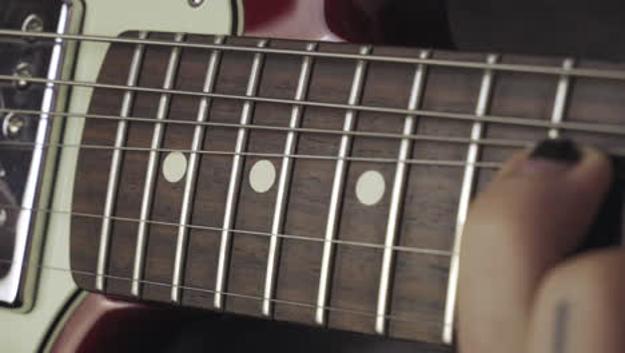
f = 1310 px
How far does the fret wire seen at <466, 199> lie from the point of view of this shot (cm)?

23.4 cm.

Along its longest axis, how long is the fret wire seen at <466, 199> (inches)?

2.0 in.

